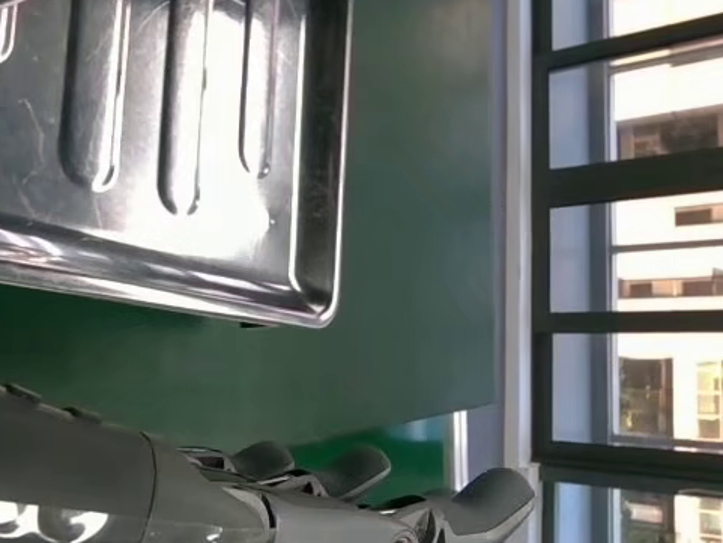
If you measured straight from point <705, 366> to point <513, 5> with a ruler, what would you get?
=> 1.85 m
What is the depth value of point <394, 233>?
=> 0.59 m
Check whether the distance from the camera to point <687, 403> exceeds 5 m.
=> No
